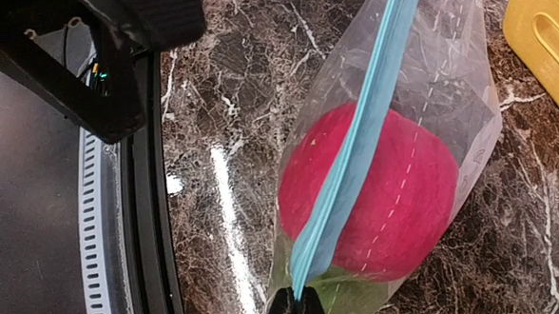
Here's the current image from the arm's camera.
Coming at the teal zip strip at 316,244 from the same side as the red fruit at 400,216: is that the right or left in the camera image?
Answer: right
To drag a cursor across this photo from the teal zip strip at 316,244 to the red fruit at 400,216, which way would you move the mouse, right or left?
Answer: right
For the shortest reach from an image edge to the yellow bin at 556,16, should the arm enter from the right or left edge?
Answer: right
